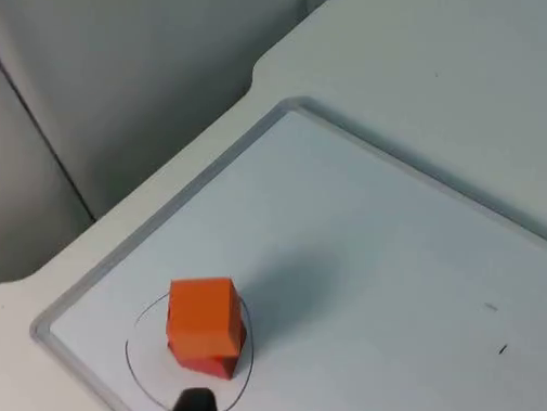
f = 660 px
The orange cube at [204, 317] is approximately 5.7 cm in width.
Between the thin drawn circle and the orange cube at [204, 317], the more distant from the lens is the thin drawn circle.
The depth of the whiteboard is 57.1 cm.
